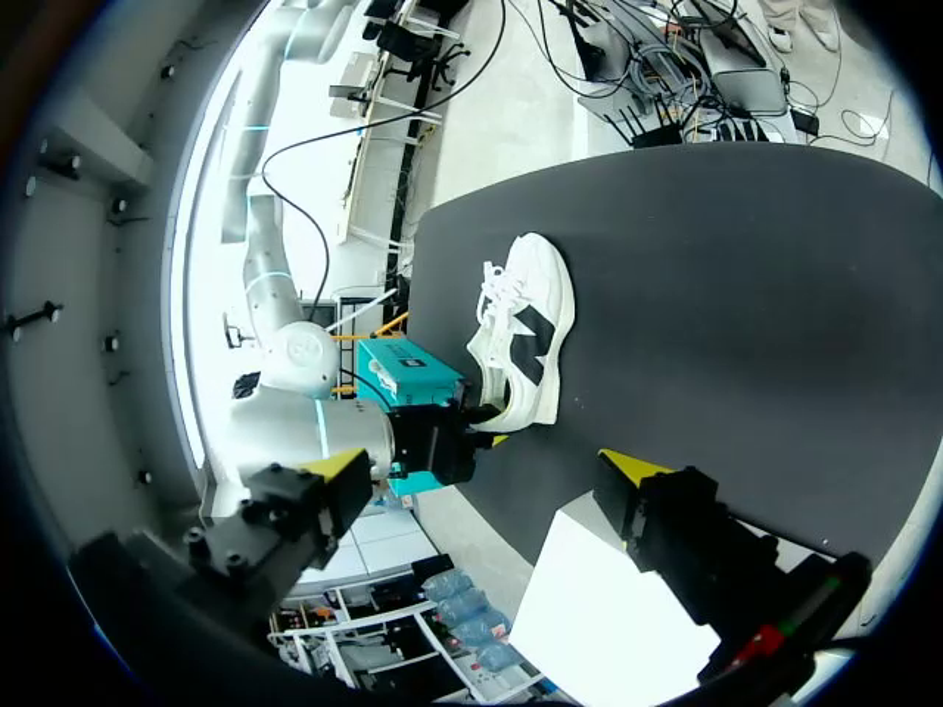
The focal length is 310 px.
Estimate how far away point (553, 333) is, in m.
0.412
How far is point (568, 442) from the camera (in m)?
0.431
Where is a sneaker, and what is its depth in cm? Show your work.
Position in the image: (523, 332)
Opposite edges: (502, 433), (538, 234)
Span in pixels = √((538 - 502)² + (433 - 234)²) = 202 px
True span ≈ 28.6 cm
Distance from the camera = focal length · true span / span in pixels = 310 · 28.6 / 202 = 43.9 cm
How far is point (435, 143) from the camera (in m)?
2.649
